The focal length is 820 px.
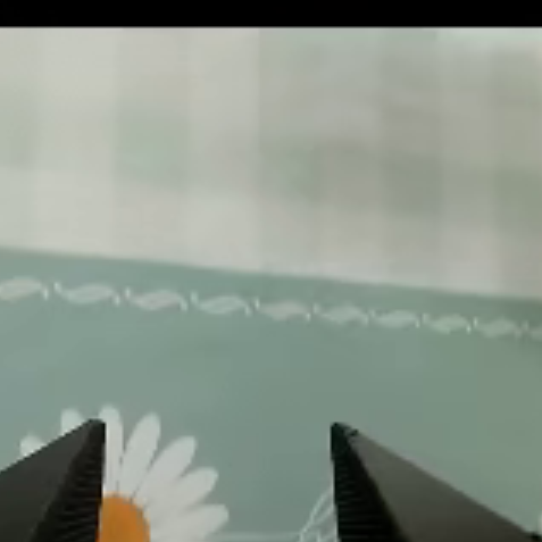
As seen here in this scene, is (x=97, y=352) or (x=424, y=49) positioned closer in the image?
(x=97, y=352)

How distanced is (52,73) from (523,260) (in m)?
0.293

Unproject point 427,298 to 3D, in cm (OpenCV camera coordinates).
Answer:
(8.9, 1.6, 47.1)

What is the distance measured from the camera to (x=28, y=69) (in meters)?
0.400

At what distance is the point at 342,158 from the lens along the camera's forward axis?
0.465 metres

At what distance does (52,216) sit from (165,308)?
7.0 cm

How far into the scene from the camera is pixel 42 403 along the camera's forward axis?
370 millimetres

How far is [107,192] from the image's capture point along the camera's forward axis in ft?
1.326

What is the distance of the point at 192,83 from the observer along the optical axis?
0.435 metres

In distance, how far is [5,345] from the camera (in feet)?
1.210

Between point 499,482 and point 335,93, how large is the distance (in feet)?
0.784

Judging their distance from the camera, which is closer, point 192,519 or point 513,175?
point 192,519

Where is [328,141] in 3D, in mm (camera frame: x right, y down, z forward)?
(32, -72, 463)

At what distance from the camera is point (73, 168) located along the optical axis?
399 mm

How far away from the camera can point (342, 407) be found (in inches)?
17.08

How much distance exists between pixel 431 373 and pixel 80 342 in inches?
7.78

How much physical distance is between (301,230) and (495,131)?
15.3 cm

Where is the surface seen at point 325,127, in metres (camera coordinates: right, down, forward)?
(0.030, -0.079, 0.464)

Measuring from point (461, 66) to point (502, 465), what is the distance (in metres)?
0.240

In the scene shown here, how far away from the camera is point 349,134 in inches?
18.50
